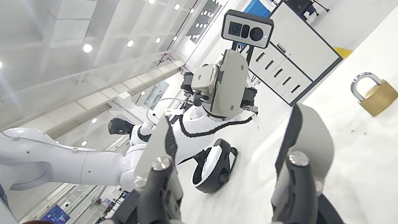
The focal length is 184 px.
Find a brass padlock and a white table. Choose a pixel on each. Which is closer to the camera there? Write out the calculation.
Brass padlock: at (377, 97), depth ≈ 24.4 cm
White table: at (392, 182), depth ≈ 18.4 cm
Compare the depths: 18.4 < 24.4
Closer to the camera: white table
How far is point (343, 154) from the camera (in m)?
0.265
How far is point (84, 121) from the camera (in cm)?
413.9
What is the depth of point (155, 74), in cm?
574.9
